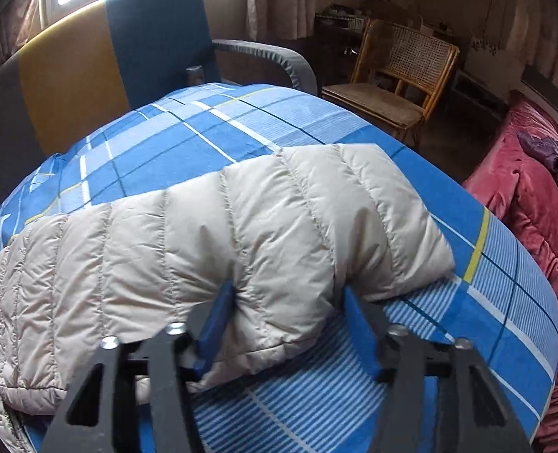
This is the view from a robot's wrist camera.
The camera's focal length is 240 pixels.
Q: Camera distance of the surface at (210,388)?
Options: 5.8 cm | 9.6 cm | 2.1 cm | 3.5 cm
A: 9.6 cm
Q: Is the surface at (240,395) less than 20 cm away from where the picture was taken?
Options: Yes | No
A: Yes
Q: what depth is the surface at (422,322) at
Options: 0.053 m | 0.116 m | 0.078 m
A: 0.116 m
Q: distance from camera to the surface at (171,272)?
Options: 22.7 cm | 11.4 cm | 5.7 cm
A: 11.4 cm
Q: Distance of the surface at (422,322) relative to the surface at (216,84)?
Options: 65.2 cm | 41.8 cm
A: 65.2 cm
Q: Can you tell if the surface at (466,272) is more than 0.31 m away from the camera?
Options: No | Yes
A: No
